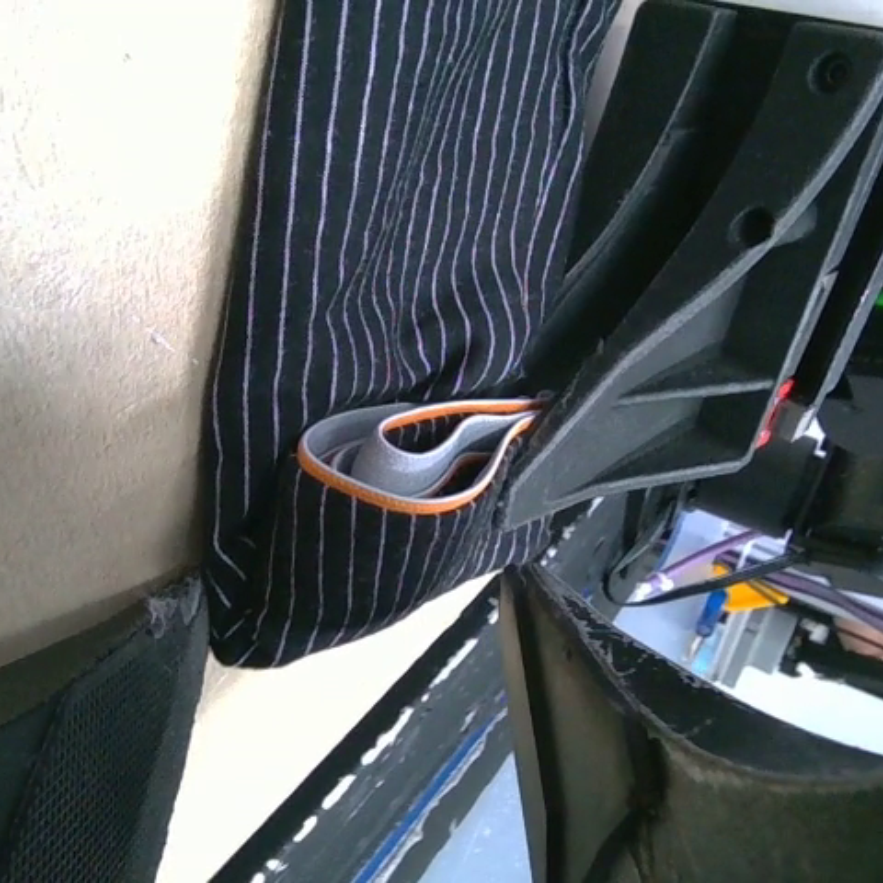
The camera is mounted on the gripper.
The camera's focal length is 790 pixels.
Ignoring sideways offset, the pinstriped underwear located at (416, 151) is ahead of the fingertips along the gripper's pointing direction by 57 mm.
